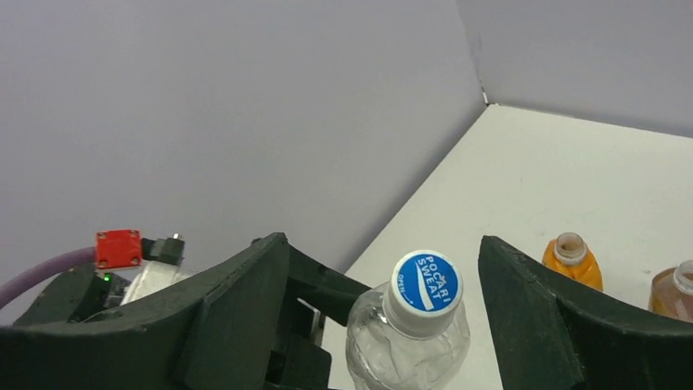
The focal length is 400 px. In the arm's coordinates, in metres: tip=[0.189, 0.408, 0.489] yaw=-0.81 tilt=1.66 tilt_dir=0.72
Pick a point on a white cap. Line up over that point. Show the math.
White cap: pixel (421, 297)
Going straight down, the gripper lands at: (401, 266)
Offset right in the image ≈ 0.005 m
Offset up in the image ≈ -0.013 m
Image right, in the arm's axes = (cos(yaw), sin(yaw)) = (cos(-0.81), sin(-0.81)) = (0.689, -0.724)
Image up, in the arm's axes = (-sin(yaw), cos(yaw)) = (0.724, 0.689)
Move = offset right × image right + offset up × image up = 0.005 × (0.689, -0.724) + (-0.013) × (0.724, 0.689) = (-0.006, -0.013) m
Goal = tip + move = (0.189, 0.408) + (-0.006, -0.013) = (0.183, 0.395) m
Distance to move = √((-0.006)² + (-0.013)²) = 0.014 m
Already lined up (within 0.02 m)? 0.014 < 0.02, so yes
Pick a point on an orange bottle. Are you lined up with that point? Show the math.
Orange bottle: pixel (569, 259)
Going straight down, the gripper lands at: (401, 266)
Offset right in the image ≈ 0.085 m
Offset up in the image ≈ 0.153 m
Image right, in the arm's axes = (cos(yaw), sin(yaw)) = (cos(-0.81), sin(-0.81)) = (0.689, -0.724)
Image up, in the arm's axes = (-sin(yaw), cos(yaw)) = (0.724, 0.689)
Move = offset right × image right + offset up × image up = 0.085 × (0.689, -0.724) + 0.153 × (0.724, 0.689) = (0.169, 0.044) m
Goal = tip + move = (0.189, 0.408) + (0.169, 0.044) = (0.358, 0.452) m
Distance to move = √(0.169² + 0.044²) = 0.175 m
Lined up (within 0.02 m)? 0.175 ≥ 0.02, so no
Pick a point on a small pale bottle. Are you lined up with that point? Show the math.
Small pale bottle: pixel (689, 296)
Going straight down, the gripper lands at: (401, 266)
Offset right in the image ≈ 0.180 m
Offset up in the image ≈ 0.108 m (measured in the arm's xy plane; from this camera angle, the point appears below the landing spot)
Image right, in the arm's axes = (cos(yaw), sin(yaw)) = (cos(-0.81), sin(-0.81)) = (0.689, -0.724)
Image up, in the arm's axes = (-sin(yaw), cos(yaw)) = (0.724, 0.689)
Move = offset right × image right + offset up × image up = 0.180 × (0.689, -0.724) + 0.108 × (0.724, 0.689) = (0.202, -0.056) m
Goal = tip + move = (0.189, 0.408) + (0.202, -0.056) = (0.391, 0.352) m
Distance to move = √(0.202² + (-0.056)²) = 0.210 m
Lined up (within 0.02 m)? 0.210 ≥ 0.02, so no
